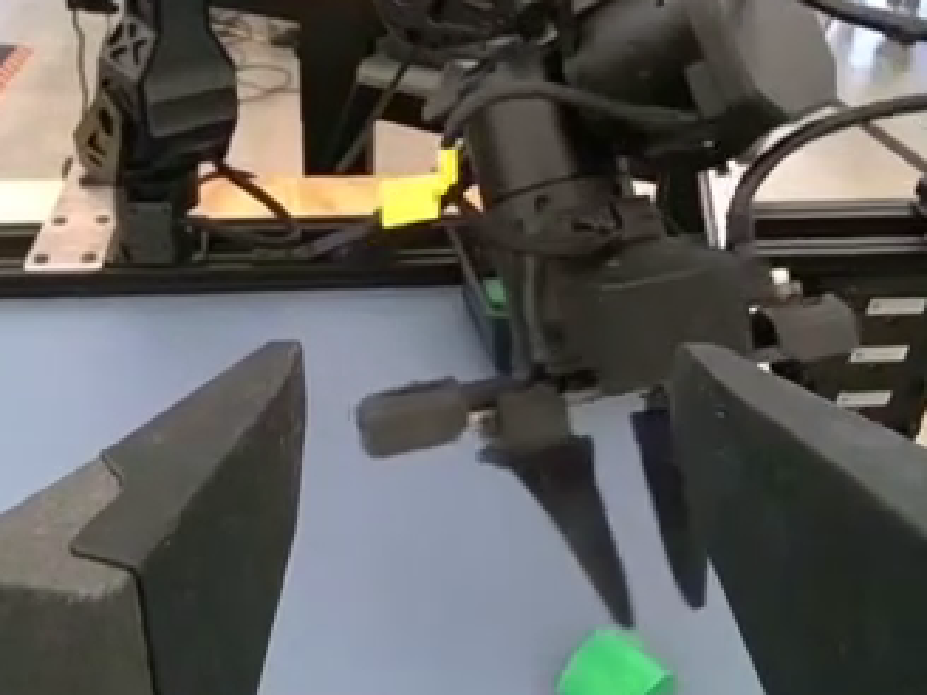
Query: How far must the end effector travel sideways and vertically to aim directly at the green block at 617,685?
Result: right: 70 mm, down: 220 mm
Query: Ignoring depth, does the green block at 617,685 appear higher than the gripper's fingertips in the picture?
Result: no
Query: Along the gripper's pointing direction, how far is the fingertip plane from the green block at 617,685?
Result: 168 mm
